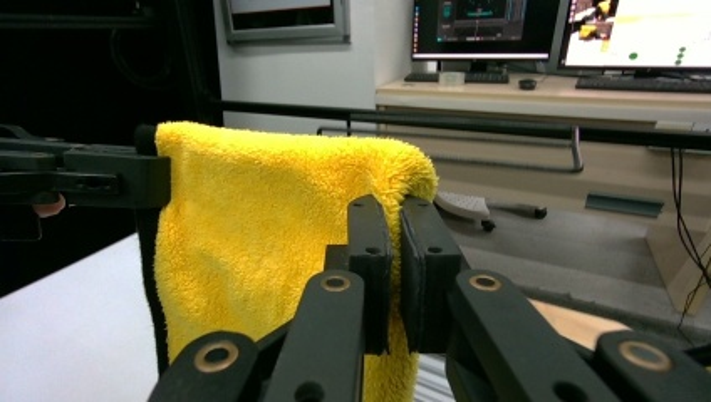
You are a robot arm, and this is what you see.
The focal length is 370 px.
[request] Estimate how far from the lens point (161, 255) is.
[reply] 0.166 metres.
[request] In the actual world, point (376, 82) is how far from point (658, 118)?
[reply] 0.944 metres.
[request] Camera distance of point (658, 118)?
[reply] 1.094 metres.
